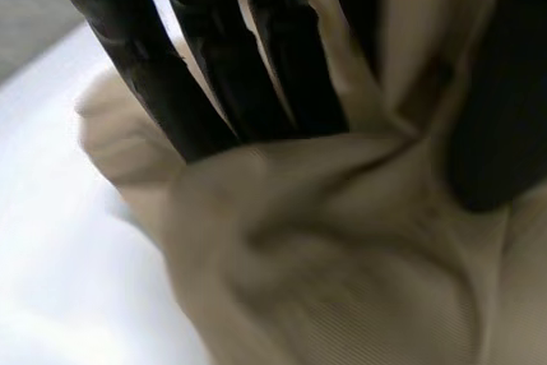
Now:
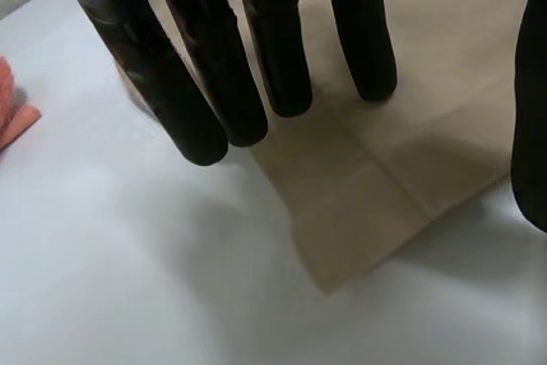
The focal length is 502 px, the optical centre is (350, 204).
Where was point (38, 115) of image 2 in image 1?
out of view
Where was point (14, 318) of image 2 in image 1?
out of view
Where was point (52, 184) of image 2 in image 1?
out of view
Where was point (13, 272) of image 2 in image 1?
out of view
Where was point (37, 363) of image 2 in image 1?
out of view
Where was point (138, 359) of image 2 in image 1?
out of view
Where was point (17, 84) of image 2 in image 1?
out of view
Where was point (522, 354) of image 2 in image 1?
out of view
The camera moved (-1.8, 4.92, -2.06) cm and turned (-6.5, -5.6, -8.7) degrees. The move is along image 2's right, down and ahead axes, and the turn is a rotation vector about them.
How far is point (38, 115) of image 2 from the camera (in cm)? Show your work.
In image 1: out of view, so can't triangulate
Estimated depth ≈ 28.7 cm
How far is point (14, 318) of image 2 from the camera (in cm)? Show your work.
In image 1: out of view, so can't triangulate
Estimated depth ≈ 17.7 cm
